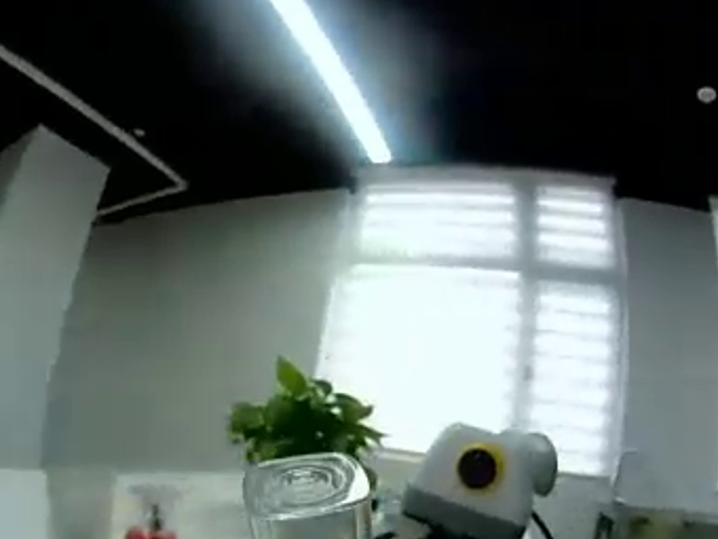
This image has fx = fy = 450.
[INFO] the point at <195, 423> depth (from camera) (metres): 2.73
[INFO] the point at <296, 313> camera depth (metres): 2.85
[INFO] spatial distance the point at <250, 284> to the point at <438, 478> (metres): 2.93
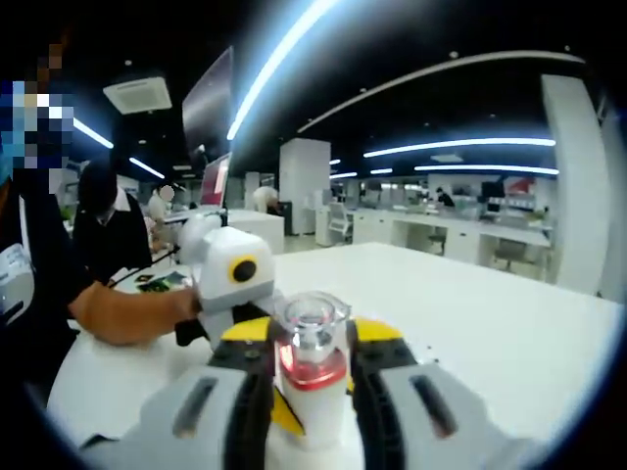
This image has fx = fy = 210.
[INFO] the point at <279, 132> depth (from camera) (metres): 4.73
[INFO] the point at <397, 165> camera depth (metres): 5.57
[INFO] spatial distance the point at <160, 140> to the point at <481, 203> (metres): 8.02
